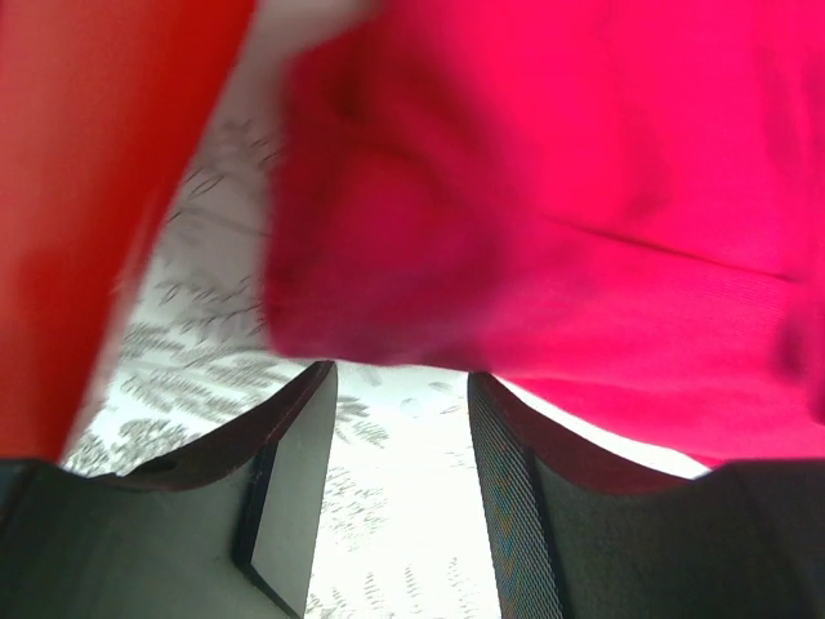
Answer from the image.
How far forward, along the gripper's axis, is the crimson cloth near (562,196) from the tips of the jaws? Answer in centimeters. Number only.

1.9

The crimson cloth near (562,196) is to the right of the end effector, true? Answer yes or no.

yes

